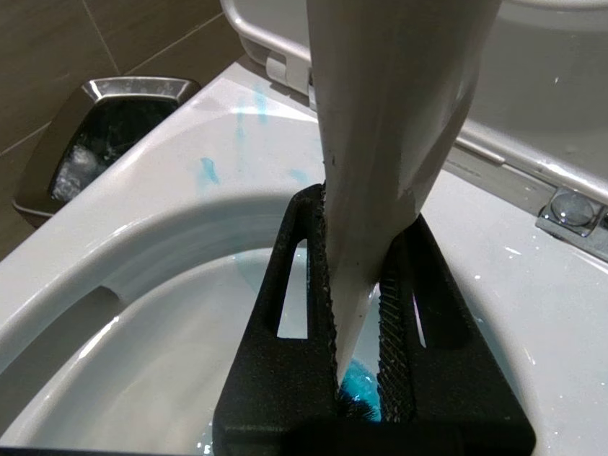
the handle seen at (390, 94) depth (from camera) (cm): 7
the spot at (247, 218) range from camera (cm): 32
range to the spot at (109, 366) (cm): 34
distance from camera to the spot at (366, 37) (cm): 6
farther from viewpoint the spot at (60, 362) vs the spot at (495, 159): spot at (60, 362)
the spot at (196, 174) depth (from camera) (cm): 31
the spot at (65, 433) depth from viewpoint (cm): 32
